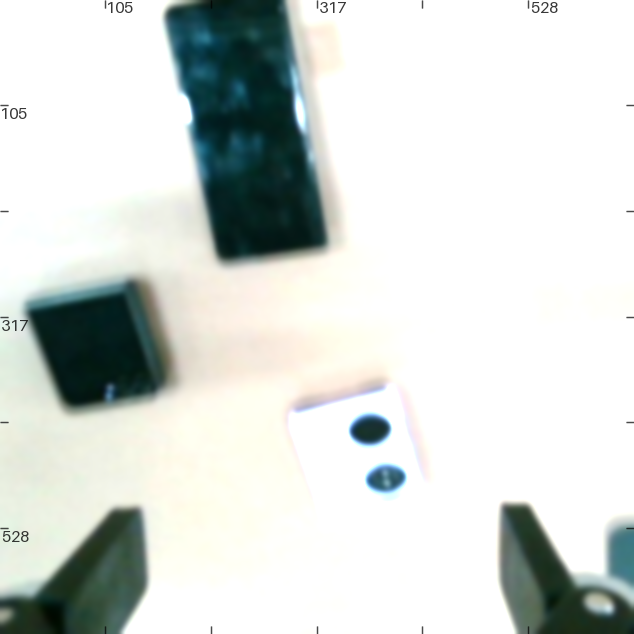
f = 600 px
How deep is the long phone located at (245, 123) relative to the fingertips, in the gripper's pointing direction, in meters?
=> 0.222 m
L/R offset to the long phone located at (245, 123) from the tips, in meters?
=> 0.063 m to the left
